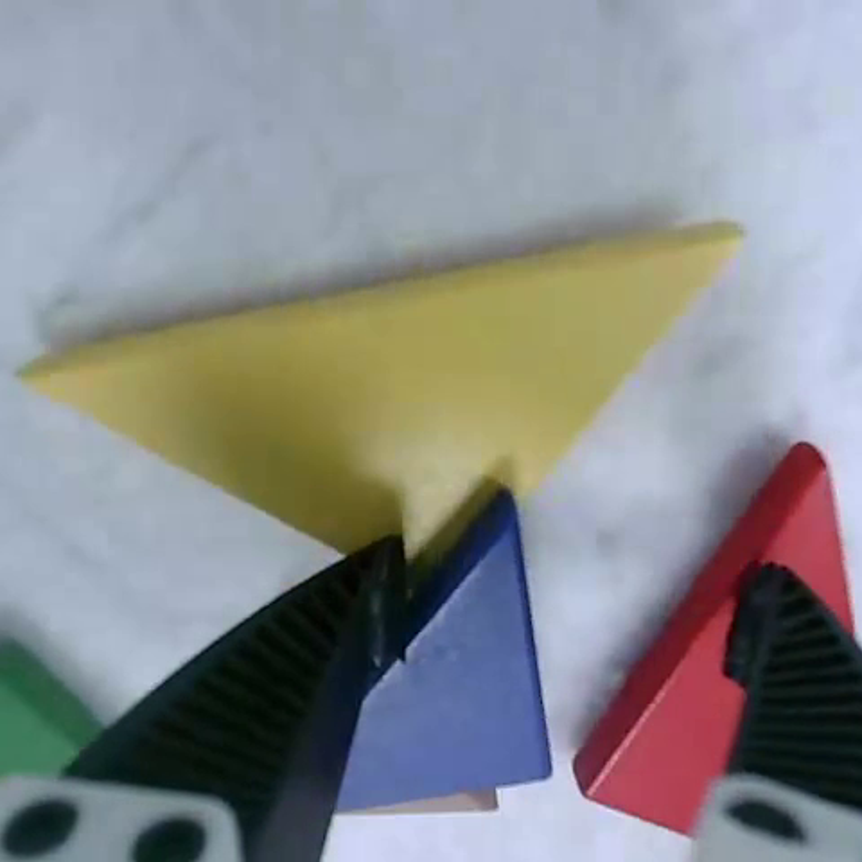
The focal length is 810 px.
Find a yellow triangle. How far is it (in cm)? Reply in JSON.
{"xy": [358, 412], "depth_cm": 10.6}
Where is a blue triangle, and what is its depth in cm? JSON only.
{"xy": [453, 722], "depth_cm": 11.8}
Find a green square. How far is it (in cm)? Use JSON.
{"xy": [6, 719], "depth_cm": 12.4}
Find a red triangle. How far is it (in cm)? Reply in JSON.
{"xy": [658, 749], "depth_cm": 12.7}
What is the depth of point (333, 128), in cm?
10.1
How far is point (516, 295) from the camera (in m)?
0.100
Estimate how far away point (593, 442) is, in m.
0.117
